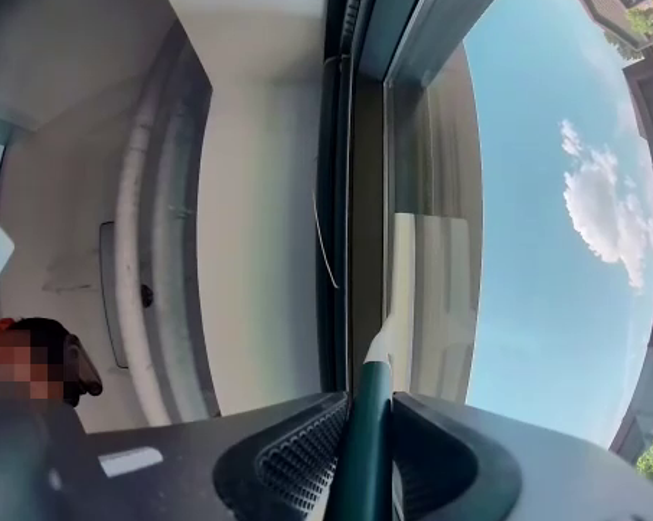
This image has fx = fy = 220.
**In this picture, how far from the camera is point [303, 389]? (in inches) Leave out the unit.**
16.9

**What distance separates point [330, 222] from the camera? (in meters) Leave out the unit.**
0.319

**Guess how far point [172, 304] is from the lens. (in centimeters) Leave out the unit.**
64.2

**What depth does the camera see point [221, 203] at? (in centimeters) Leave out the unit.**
43.5

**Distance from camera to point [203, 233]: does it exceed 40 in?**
no

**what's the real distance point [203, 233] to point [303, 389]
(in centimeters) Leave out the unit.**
38.1

